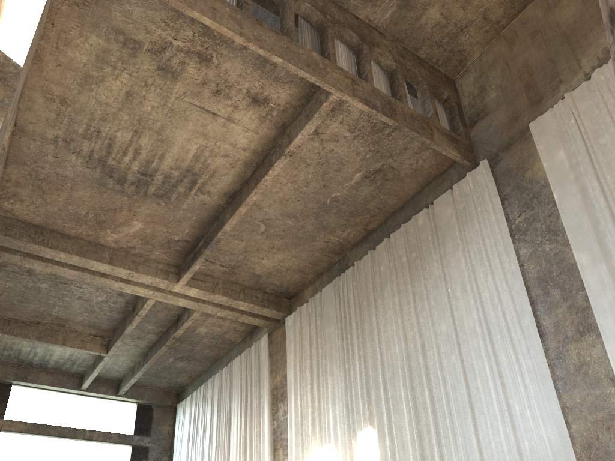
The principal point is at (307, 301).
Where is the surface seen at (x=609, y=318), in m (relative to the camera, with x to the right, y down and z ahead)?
(4.36, 0.24, 7.62)

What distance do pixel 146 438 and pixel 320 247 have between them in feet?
40.6

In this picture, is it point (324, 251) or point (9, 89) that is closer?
point (9, 89)

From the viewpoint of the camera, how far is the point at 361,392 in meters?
11.9

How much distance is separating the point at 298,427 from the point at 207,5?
9877 millimetres

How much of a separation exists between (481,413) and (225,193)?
7201 mm

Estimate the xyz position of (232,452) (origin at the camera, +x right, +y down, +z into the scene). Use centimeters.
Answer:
(-239, 477, 1673)

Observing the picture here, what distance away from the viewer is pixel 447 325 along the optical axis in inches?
405

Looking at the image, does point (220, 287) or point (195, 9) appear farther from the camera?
point (220, 287)

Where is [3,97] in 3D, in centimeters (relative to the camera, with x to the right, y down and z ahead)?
(-307, -207, 533)

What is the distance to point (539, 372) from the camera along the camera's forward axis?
27.5 feet

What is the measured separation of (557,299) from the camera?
8.58 metres

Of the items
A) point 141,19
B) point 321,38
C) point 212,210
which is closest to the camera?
point 141,19

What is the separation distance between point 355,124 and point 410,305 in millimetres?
3894

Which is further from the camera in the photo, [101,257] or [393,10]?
[101,257]

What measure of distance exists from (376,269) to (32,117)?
25.8 feet

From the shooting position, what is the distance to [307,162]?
1131 centimetres

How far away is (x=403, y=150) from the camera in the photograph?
11142 millimetres

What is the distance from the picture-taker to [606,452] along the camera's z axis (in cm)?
734

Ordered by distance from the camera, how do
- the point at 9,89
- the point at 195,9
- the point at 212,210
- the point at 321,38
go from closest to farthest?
the point at 9,89, the point at 195,9, the point at 321,38, the point at 212,210

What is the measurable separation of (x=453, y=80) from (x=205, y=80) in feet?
19.6

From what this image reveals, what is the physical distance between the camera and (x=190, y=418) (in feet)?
67.2

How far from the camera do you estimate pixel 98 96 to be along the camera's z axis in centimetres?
968
